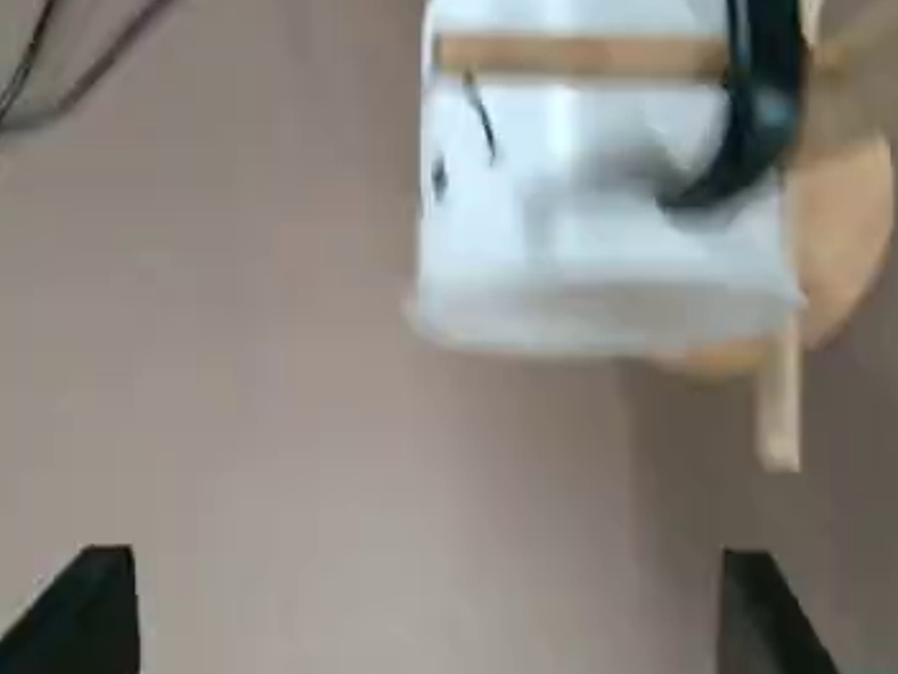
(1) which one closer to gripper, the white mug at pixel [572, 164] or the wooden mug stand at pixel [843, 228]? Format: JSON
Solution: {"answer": "white mug"}
